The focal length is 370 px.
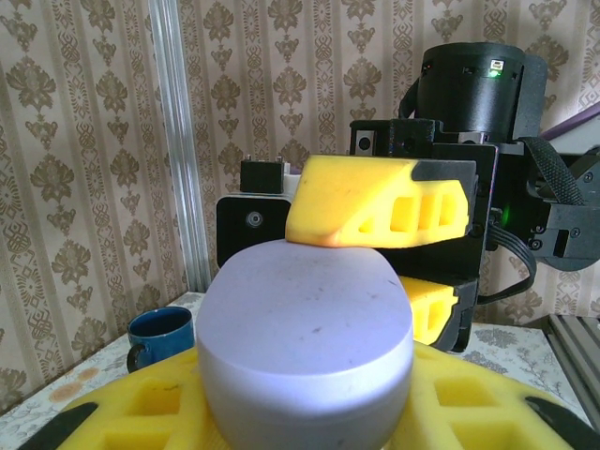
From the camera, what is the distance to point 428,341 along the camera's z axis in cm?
12.2

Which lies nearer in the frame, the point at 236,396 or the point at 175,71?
the point at 236,396

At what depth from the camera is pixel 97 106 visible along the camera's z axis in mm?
620

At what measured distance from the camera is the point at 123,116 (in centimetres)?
67.3

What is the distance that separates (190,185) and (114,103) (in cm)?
22.7

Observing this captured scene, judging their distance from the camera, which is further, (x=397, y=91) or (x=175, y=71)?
(x=175, y=71)

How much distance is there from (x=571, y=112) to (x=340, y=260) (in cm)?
65.9

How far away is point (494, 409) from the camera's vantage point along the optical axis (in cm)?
5.8

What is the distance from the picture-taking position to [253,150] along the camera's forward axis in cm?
76.2

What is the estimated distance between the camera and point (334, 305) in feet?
0.217

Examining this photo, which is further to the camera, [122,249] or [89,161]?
[122,249]

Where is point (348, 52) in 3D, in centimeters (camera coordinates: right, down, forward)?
(8.1, -31.2, 65.4)

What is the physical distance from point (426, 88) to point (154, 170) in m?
0.658

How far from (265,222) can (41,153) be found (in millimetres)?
522

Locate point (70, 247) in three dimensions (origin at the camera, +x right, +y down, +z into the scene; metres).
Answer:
(-0.375, 0.036, 0.583)

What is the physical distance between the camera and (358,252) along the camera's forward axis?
0.087m

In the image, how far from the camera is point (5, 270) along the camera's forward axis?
19.44 inches

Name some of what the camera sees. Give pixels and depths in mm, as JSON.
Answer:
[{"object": "case", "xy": [305, 328], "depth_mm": 58}]
